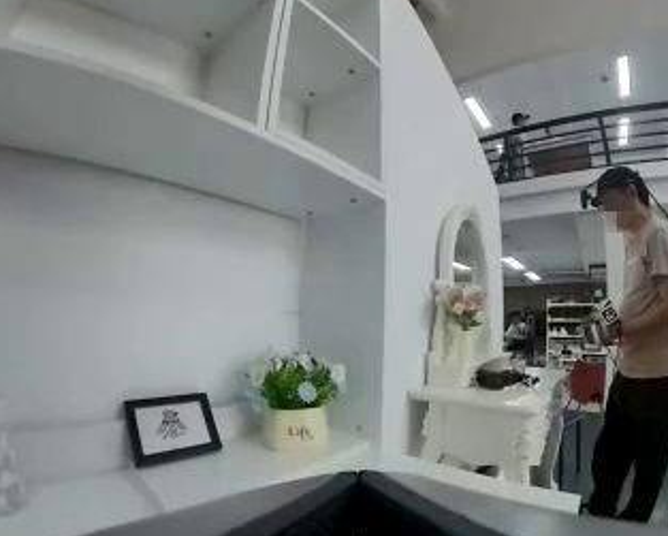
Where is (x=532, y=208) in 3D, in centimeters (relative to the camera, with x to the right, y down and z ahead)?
(264.1, -87.8, 391.1)

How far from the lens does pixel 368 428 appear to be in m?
0.60

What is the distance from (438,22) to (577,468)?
6.60 meters

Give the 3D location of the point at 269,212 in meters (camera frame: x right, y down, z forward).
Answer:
(-0.147, -0.129, 0.743)

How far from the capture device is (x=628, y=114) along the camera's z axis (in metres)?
3.23

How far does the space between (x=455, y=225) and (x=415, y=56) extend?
87.2 centimetres

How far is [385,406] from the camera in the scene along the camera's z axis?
58.8cm

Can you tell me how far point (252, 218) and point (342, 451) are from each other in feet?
1.69

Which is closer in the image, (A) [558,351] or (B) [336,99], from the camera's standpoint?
(B) [336,99]

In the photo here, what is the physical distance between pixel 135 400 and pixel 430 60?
197.2cm

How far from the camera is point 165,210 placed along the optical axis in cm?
56.9

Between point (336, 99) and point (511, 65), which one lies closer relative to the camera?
point (336, 99)

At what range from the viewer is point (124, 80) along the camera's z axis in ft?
0.99

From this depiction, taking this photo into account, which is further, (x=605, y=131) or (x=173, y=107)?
(x=605, y=131)

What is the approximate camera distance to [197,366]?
0.58m

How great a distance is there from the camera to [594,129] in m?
3.47

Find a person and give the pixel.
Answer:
[649,342]

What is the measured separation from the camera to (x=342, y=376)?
57.4cm
